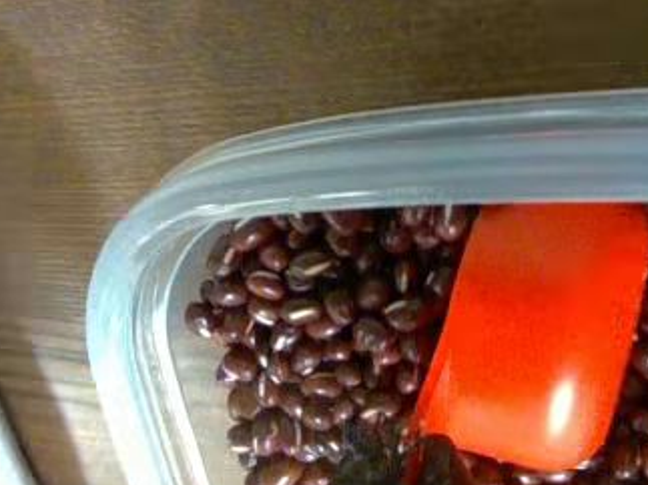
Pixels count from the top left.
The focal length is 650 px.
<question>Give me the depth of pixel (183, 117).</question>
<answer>18.7 centimetres</answer>
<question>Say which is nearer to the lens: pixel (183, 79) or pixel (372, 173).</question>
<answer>pixel (372, 173)</answer>
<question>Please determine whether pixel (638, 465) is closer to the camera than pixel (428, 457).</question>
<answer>no</answer>
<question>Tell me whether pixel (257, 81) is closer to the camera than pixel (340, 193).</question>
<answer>no</answer>
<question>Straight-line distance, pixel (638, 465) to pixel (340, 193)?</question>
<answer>7.9 centimetres</answer>
